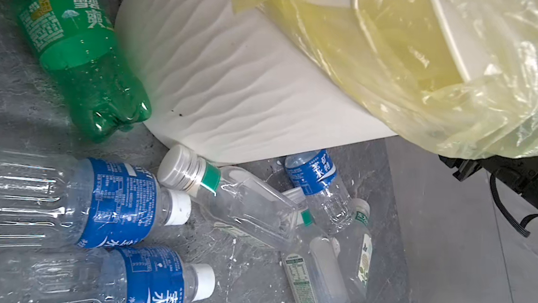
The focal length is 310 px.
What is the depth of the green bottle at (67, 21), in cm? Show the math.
Physical size ≈ 5.8 cm
Edge pixels: (29, 42), (100, 4)
Size in the image = √((100 - 29)² + (42 - 4)²) = 81 px
Distance from the camera = focal length · physical size / size in the image = 310 · 5.8 / 81 = 22.2 cm
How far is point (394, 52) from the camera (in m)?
0.144
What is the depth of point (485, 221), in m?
0.667
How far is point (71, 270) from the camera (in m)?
0.211
